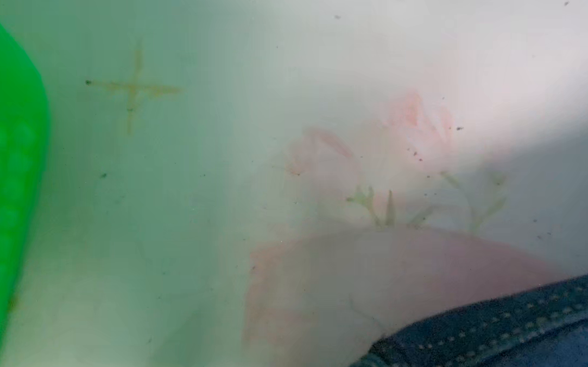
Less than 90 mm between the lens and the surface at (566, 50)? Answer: no
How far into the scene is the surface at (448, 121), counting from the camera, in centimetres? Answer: I'd say 12.8 cm.
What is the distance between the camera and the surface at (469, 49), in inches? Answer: It's 5.2 in away.
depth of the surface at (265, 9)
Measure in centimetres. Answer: Roughly 13.8 cm from the viewpoint.
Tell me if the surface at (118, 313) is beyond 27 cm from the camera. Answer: no
